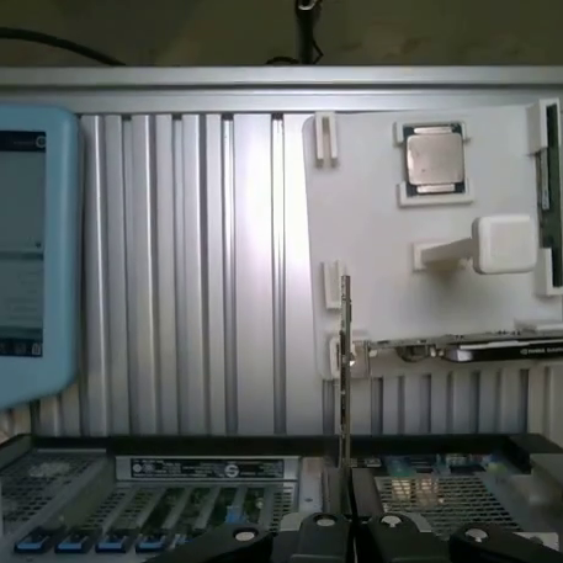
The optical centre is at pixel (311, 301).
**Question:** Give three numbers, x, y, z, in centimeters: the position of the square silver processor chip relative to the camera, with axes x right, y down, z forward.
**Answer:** (9.2, -11.6, 36.4)

